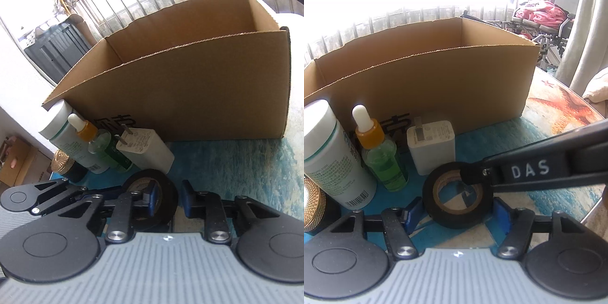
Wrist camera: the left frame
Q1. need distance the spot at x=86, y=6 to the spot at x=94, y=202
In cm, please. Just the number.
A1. 229.3

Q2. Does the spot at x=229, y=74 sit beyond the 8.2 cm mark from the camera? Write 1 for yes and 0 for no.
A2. 1

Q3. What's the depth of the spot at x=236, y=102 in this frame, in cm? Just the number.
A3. 13.0

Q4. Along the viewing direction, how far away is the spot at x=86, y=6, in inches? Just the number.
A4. 55.5

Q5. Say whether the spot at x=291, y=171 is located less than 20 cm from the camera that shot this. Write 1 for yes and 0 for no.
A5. 1

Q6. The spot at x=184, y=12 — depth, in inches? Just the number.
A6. 10.0

